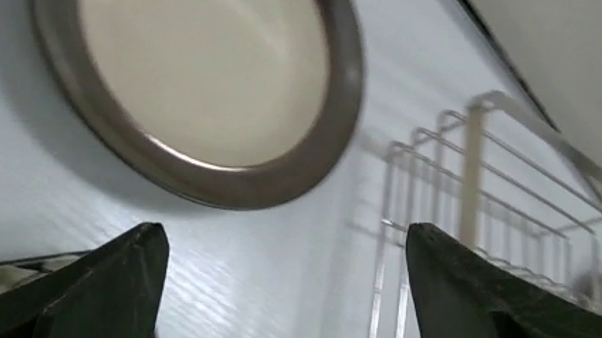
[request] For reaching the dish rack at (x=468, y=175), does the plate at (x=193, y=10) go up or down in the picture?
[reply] down
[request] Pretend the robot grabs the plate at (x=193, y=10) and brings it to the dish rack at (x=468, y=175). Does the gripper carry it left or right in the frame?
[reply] right
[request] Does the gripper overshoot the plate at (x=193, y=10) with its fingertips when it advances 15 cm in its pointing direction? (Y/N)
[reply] N
